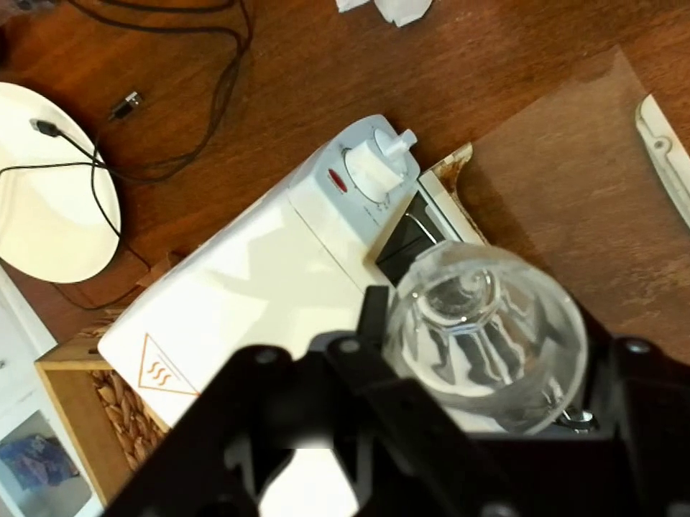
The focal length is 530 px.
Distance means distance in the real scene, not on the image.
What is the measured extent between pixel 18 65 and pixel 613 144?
0.571 m

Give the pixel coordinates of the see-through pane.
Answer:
(571, 187)

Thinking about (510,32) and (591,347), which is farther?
(510,32)

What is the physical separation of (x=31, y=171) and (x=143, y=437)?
1.138ft

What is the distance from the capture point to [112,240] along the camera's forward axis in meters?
0.587

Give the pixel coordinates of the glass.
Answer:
(484, 337)

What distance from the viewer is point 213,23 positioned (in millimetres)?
476

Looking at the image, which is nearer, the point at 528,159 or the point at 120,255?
the point at 528,159

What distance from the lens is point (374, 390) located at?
0.100 meters

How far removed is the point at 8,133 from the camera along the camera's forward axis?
574 millimetres

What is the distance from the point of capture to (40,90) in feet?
1.818

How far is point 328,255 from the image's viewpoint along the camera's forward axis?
30.2cm

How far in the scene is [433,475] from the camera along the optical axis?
7.5 centimetres

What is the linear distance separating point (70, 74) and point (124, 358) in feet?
1.043

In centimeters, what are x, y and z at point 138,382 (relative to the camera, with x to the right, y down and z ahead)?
(-15.1, 9.1, 39.3)

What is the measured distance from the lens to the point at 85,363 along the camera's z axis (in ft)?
1.755

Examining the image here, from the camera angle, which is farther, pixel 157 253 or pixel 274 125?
pixel 157 253

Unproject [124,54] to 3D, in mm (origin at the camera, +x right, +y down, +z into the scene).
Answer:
(-209, -195, 512)

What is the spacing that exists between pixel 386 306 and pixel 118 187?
0.508 metres
